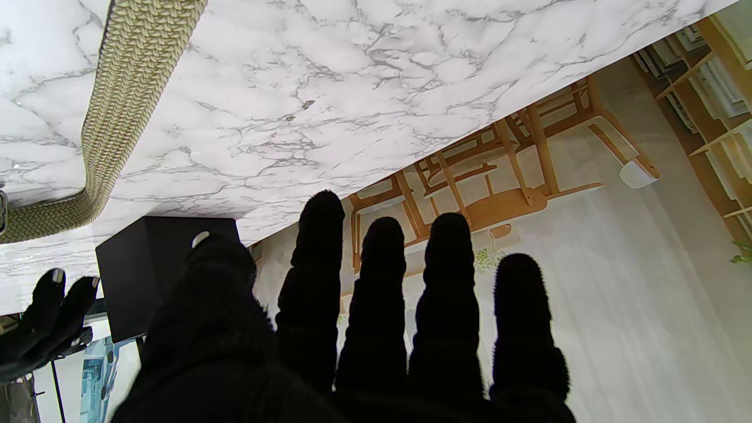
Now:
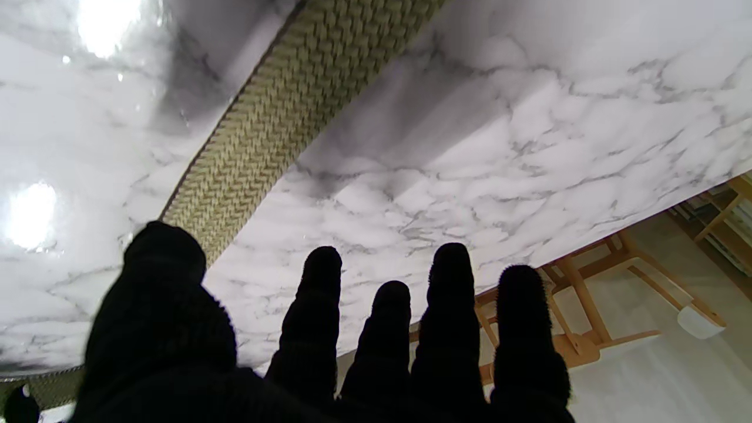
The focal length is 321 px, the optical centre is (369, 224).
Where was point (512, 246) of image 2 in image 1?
[479, 86]
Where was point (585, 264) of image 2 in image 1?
[551, 123]
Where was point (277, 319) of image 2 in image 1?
[252, 160]
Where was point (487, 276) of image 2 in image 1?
[454, 124]
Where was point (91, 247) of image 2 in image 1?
[45, 42]
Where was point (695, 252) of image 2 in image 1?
[653, 111]
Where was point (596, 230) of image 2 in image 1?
[563, 73]
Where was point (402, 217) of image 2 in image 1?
[367, 31]
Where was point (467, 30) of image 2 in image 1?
out of view
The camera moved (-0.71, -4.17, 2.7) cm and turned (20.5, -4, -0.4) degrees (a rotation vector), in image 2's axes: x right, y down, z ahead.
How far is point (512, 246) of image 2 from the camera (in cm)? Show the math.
Same point in image 1: (479, 86)
Lens distortion: small
Without the rotation = (479, 86) rotated by (-20.5, 4, 0.4) degrees = (495, 208)
Parallax in y = 208 - 246 = -38 px
Pixels from centre = 208 - 224 = -16 px
Depth = (focal length * move down - pixels from centre * move ahead) / parallax = (321 * (-4.17) - (-16) * 2.7) / (-38) = (-1338.57 - (-43.2)) / (-38) = -1295.37 / (-38) = 34.1 cm
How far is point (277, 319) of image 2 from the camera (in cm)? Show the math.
Same point in image 1: (252, 160)
Lens distortion: small
Without the rotation = (252, 160) rotated by (-20.5, 4, 0.4) degrees = (278, 276)
Parallax in y = 276 - 319 = -43 px
Pixels from centre = 276 - 224 = 52 px
Depth = (focal length * move down - pixels from centre * move ahead) / parallax = (321 * (-4.17) - 52 * 2.7) / (-43) = (-1338.57 - 140.4) / (-43) = -1478.97 / (-43) = 34.4 cm
